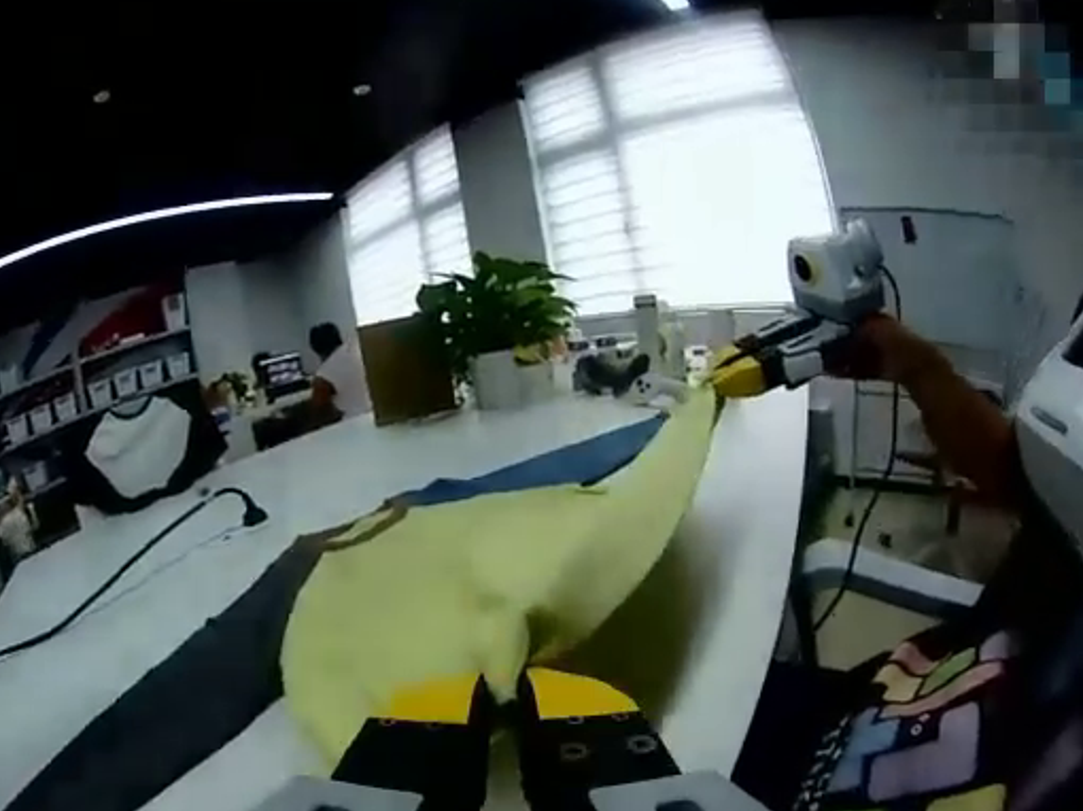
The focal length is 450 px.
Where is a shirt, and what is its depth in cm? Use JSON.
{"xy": [345, 370], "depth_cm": 265.3}
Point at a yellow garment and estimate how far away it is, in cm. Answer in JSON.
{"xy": [495, 582], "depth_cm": 31.5}
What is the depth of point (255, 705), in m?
0.217
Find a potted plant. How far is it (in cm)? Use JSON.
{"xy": [495, 317], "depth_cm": 96.7}
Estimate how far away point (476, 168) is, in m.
2.629
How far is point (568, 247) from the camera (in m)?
2.505
